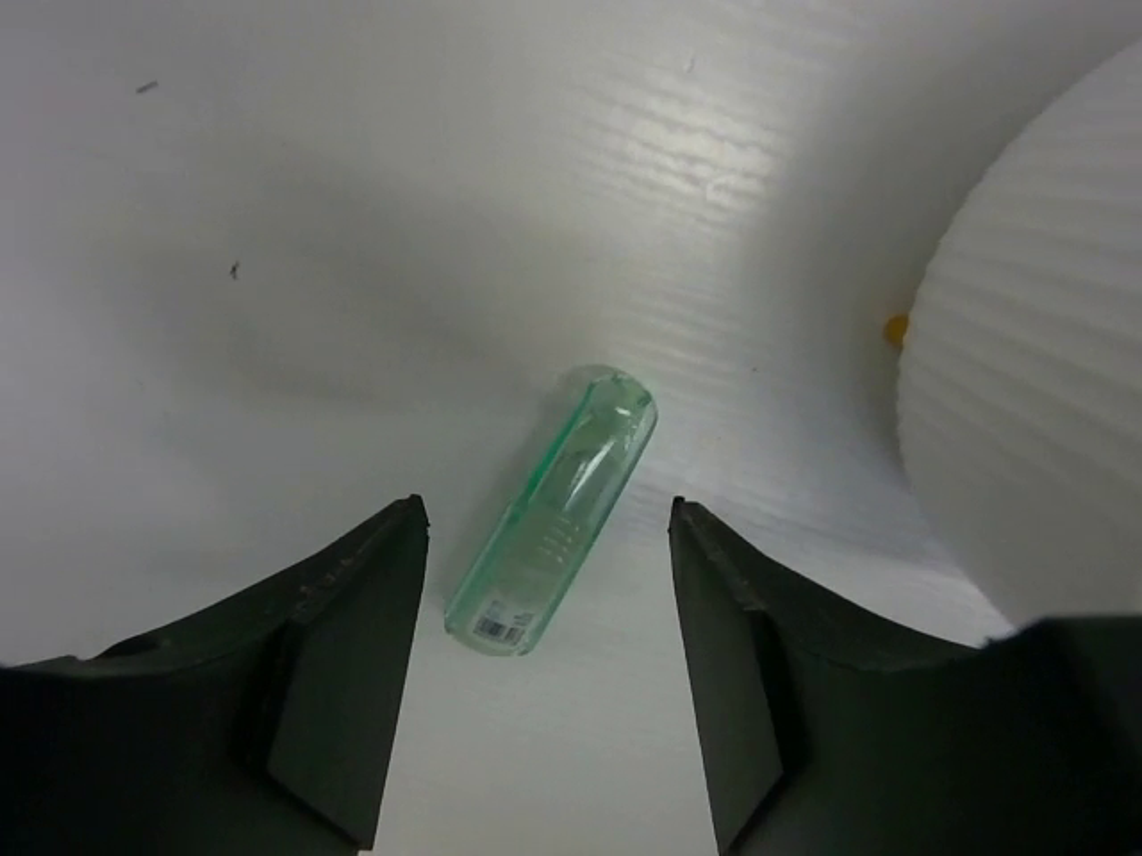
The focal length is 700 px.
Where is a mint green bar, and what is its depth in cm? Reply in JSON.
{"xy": [505, 601], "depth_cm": 18.5}
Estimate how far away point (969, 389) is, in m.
0.133
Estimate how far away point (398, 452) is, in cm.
17.8
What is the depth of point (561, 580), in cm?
18.6
